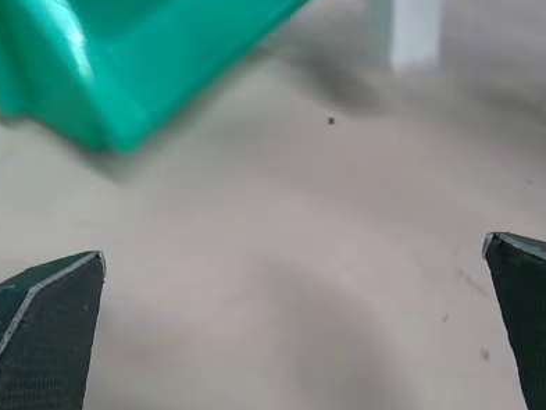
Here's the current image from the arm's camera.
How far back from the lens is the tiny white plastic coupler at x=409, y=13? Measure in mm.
around 189 millimetres
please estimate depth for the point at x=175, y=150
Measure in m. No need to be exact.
around 0.19 metres
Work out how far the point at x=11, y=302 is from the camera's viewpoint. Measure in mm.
around 69 millimetres
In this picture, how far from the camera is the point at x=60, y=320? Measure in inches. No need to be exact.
around 3 inches
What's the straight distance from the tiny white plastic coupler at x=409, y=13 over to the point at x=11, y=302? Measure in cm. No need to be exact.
around 16 centimetres
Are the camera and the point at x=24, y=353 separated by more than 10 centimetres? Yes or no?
no
